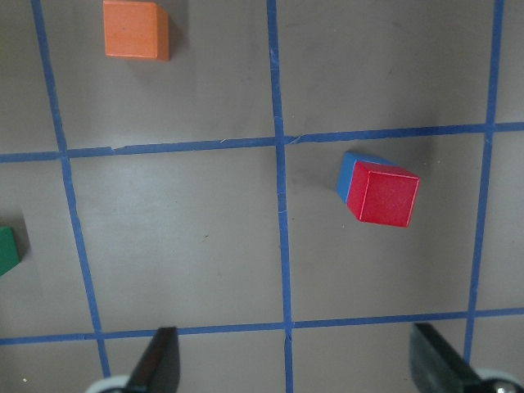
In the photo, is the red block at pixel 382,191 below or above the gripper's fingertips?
Above

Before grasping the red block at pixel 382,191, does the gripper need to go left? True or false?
False

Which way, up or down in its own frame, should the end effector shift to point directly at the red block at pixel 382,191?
Up

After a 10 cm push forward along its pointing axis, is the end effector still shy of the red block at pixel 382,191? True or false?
True

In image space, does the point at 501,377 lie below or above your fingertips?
Below

